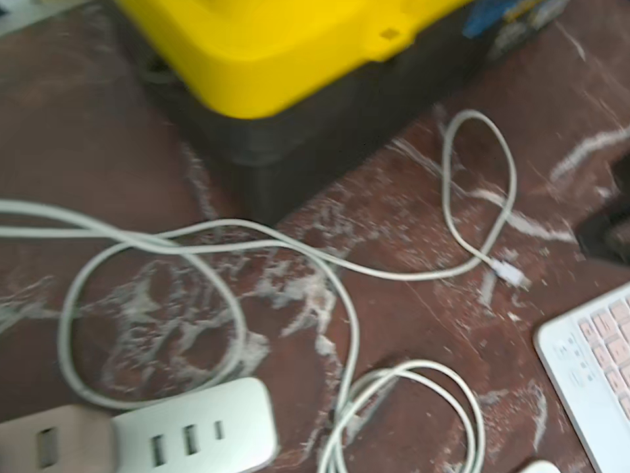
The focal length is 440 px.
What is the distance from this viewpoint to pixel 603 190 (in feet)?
1.065

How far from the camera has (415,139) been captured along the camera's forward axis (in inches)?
13.10

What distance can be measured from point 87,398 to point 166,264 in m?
0.076

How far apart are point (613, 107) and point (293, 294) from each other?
0.327 m

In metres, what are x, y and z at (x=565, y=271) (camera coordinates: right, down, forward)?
(0.183, 0.024, 0.294)

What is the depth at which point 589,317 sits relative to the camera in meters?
0.276

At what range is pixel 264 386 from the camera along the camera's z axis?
25.8 centimetres

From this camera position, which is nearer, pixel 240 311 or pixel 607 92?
pixel 240 311

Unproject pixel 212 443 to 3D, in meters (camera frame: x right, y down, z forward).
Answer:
(-0.047, 0.093, 0.223)

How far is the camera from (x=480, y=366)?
10.45 inches

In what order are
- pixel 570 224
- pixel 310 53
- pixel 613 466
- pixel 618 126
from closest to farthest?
pixel 310 53 → pixel 613 466 → pixel 570 224 → pixel 618 126

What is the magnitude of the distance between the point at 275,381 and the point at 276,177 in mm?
109

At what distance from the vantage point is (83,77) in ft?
1.111

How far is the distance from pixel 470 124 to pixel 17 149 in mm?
308

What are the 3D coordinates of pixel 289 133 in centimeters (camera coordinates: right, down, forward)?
(-0.9, -3.9, 18.9)

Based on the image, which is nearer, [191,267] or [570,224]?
[191,267]

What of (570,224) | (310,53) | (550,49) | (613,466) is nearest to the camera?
(310,53)

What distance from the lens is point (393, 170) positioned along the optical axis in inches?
12.63

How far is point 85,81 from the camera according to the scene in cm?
33.7

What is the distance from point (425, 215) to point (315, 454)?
161 mm

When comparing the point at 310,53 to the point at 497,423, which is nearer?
the point at 310,53

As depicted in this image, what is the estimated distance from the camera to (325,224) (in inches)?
11.83

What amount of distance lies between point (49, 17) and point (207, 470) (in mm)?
315
